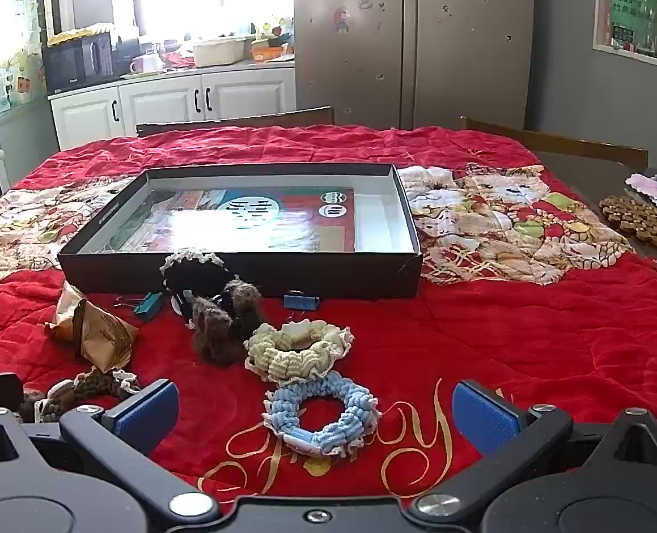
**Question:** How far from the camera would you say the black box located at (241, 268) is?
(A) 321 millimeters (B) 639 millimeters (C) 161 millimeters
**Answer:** A

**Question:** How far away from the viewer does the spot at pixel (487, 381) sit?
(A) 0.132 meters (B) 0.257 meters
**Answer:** B

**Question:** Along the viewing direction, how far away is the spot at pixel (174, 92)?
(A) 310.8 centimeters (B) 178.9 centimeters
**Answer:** B

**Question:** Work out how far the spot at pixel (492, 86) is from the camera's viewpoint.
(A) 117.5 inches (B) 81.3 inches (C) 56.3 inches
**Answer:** C

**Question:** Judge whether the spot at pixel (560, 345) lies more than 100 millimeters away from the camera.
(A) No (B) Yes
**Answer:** B

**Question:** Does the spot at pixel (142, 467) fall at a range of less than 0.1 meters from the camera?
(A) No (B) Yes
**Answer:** B

